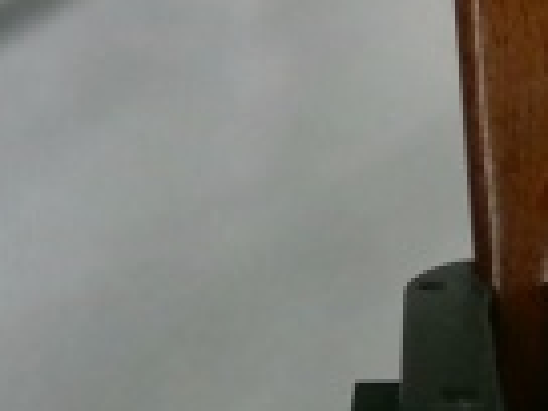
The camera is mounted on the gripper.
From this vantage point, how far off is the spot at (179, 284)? 17.5 cm
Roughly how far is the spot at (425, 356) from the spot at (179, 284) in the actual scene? 10.0 cm
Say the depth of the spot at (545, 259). 8.9 cm
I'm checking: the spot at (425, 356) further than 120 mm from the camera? nope
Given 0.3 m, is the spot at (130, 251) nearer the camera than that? yep
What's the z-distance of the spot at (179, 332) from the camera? 17.2 cm
